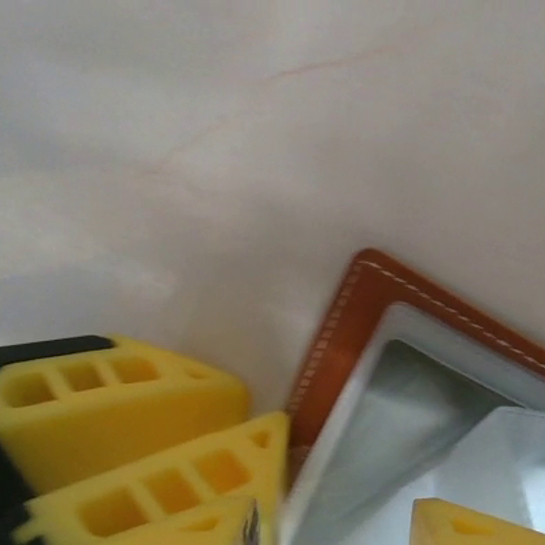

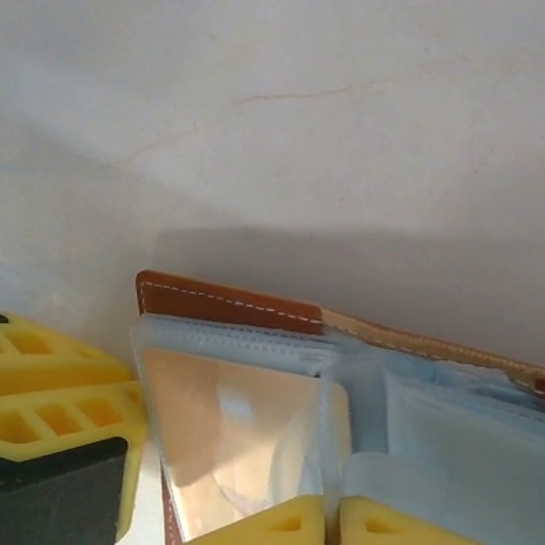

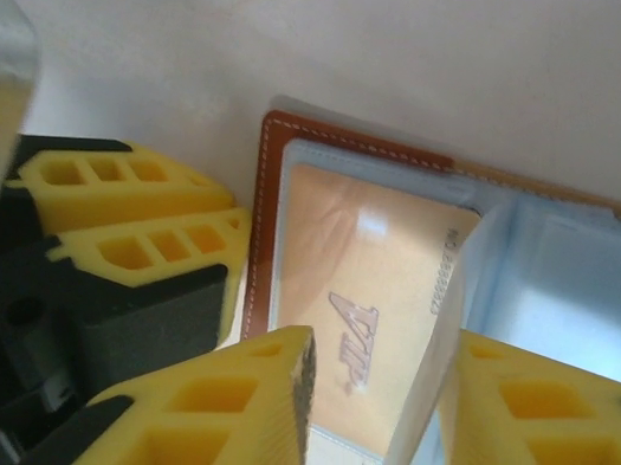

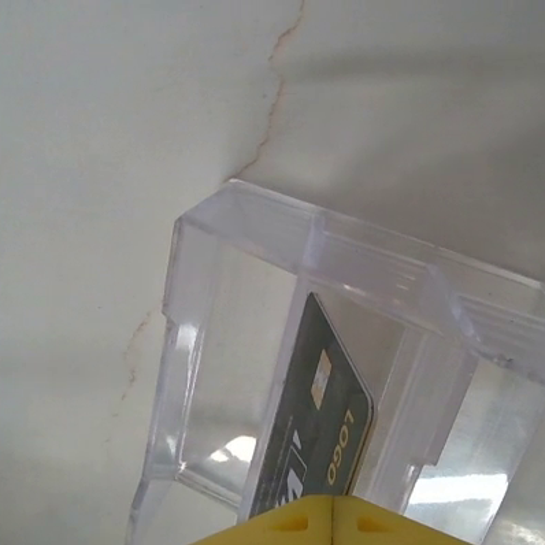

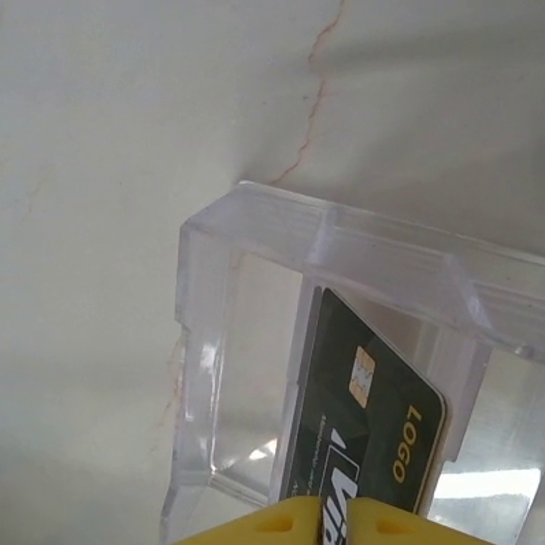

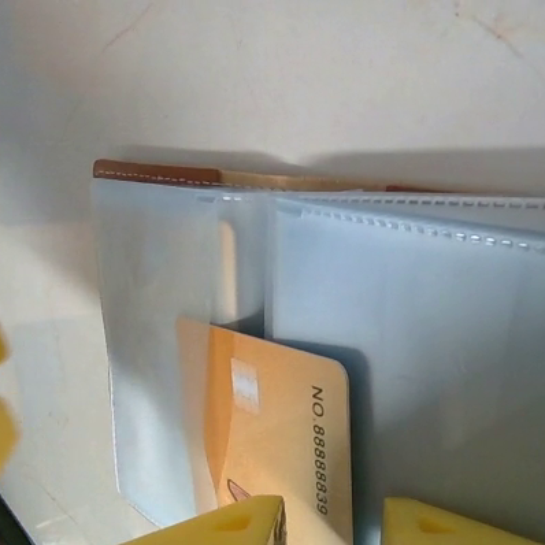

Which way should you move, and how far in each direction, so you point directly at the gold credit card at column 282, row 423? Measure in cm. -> Left: 1.0 centimeters; up: 1.0 centimeters.
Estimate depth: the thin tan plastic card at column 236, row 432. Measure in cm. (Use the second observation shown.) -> 13.2 centimeters.
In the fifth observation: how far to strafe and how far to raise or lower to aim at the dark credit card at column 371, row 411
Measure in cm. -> Right: 0.7 centimeters; up: 1.1 centimeters.
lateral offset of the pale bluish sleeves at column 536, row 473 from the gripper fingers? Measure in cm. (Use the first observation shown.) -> Right: 4.1 centimeters.
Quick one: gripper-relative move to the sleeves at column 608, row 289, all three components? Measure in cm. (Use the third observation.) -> Right: 5.3 centimeters; up: 0.3 centimeters; forward: 1.5 centimeters.
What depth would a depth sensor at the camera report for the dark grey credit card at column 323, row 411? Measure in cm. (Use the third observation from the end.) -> 12.5 centimeters.
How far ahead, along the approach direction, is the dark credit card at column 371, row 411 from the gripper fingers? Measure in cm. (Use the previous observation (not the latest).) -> 1.8 centimeters.
